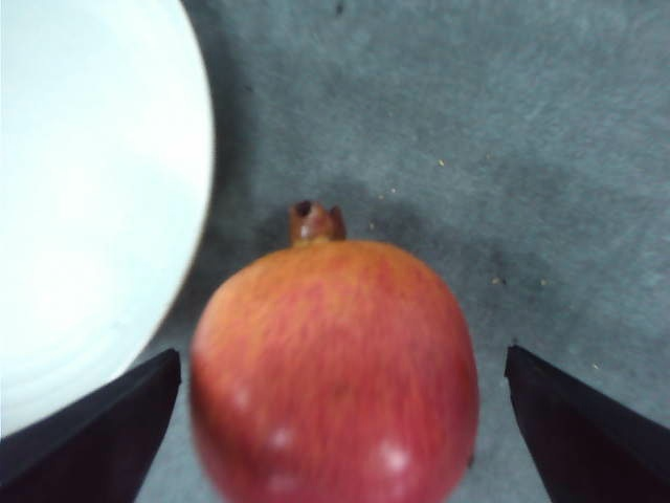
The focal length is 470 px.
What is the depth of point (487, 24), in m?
0.169
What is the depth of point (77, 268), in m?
0.167
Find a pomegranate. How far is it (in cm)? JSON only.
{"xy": [335, 367], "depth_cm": 9.4}
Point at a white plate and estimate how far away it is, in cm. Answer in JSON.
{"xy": [94, 211], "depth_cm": 16.8}
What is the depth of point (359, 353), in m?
0.096
